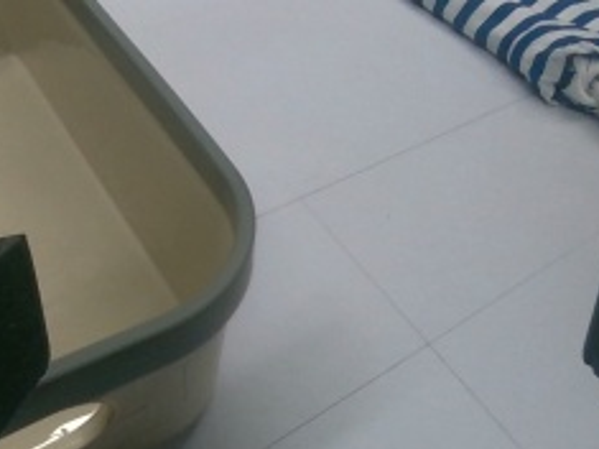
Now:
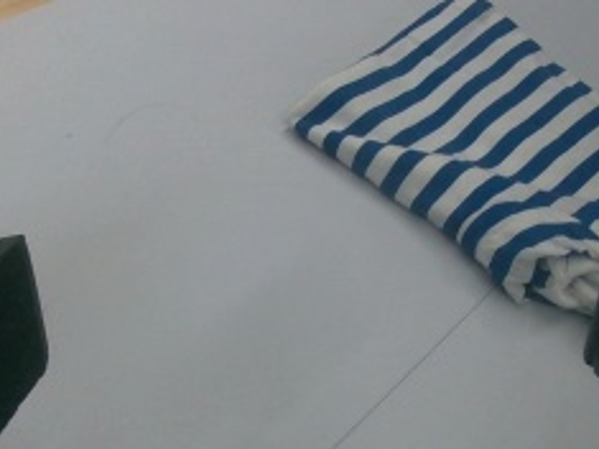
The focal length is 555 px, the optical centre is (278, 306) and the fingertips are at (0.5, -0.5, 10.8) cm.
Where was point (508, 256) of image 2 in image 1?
[544, 57]
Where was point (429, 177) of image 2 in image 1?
[491, 11]
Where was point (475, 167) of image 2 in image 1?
[523, 6]
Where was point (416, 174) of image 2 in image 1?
[482, 9]
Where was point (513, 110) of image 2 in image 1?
out of view
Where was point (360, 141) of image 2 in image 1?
out of view
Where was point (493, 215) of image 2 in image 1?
[535, 33]
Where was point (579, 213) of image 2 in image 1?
out of view
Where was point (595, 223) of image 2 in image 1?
out of view
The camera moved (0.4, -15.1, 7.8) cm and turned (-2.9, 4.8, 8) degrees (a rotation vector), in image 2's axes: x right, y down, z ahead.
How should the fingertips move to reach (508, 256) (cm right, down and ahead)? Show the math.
Match in image 1: (544, 57)
Lens distortion: small
With the camera's turn undone = (544, 57) rotated by (2.9, -4.8, -8) degrees = (457, 0)
Shift in y = 0 - 256 = -256 px
Pixels from centre = 0 - 306 = -306 px
Depth = (focal length * move down - pixels from centre * move ahead) / shift = (555 * (-15.1) - (-306) * 7.8) / (-256) = (-8380.5 - (-2386.8)) / (-256) = -5993.7 / (-256) = 23.4 cm
Right of the camera = (x - centre x) * depth / focal length = (508 - 278) * 23.4 / 555 = 9.7 cm
Down from the camera = (y - centre y) * depth / focal length = (256 - 306) * 23.4 / 555 = -2.1 cm
Offset = (right, down, depth) - fingertips = (9.7, -2.1, 23.4) - (0.5, -0.5, 10.8) = (9.2, -1.6, 12.6) cm
Would closing now pinch that exact spot? no
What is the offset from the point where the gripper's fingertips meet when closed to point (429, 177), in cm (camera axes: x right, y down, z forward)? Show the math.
Match in image 1: (491, 11)
Lens distortion: small
With the camera's turn undone = (491, 11) rotated by (2.9, -4.8, -8) degrees = (400, -42)
Shift in y = -42 - 177 = -219 px
Pixels from centre = -42 - 306 = -348 px
Depth = (focal length * move down - pixels from centre * move ahead) / shift = (555 * (-15.1) - (-348) * 7.8) / (-219) = (-8380.5 - (-2714.4)) / (-219) = -5666.1 / (-219) = 25.9 cm
Right of the camera = (x - centre x) * depth / focal length = (429 - 278) * 25.9 / 555 = 7.0 cm
Down from the camera = (y - centre y) * depth / focal length = (177 - 306) * 25.9 / 555 = -6.0 cm
Offset = (right, down, depth) - fingertips = (7.0, -6.0, 25.9) - (0.5, -0.5, 10.8) = (6.5, -5.5, 15.1) cm
Would closing now pinch that exact spot? no
